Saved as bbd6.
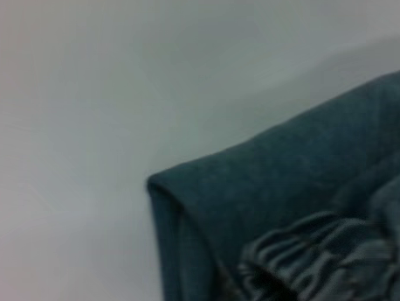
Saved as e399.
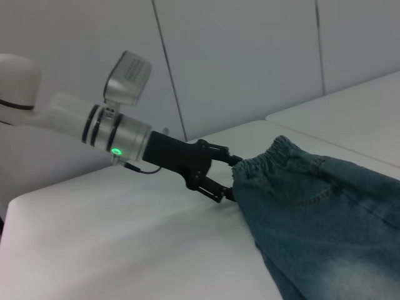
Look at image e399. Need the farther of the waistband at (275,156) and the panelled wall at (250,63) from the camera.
panelled wall

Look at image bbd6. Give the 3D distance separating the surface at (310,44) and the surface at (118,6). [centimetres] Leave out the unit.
10.4

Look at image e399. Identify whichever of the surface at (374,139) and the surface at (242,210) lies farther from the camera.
surface at (374,139)

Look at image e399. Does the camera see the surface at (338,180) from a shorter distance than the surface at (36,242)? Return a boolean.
True

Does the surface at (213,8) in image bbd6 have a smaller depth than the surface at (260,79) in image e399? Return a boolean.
True

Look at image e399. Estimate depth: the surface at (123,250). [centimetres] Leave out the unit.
51.7

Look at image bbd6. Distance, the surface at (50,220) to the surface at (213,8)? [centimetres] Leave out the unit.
13.2

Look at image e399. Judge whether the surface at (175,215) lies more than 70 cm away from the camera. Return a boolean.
False

